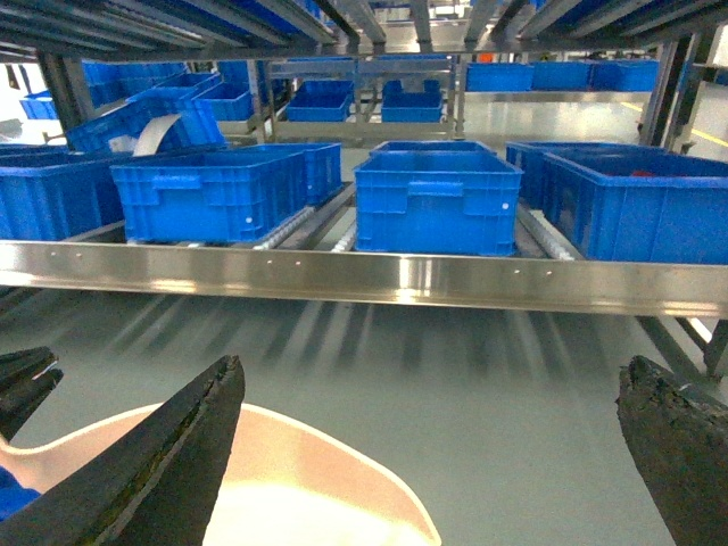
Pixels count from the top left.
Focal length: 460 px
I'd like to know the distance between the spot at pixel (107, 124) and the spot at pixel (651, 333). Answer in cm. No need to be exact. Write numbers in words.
One hundred eighty centimetres.
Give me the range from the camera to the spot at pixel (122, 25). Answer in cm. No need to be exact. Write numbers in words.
One hundred thirteen centimetres.
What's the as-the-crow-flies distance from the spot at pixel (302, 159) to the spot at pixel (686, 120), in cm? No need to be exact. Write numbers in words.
One hundred fourteen centimetres.
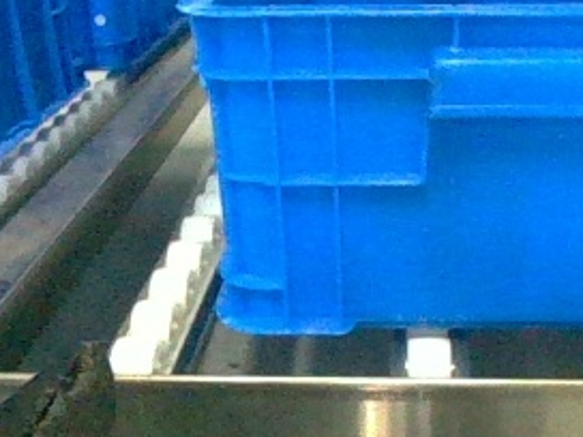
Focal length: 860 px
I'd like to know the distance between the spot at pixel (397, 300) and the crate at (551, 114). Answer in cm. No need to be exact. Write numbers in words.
Twelve centimetres.
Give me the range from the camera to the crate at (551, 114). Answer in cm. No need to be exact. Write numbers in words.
Thirty-five centimetres.
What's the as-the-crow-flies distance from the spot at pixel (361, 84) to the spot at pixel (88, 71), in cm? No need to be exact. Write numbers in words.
Fifty-nine centimetres.
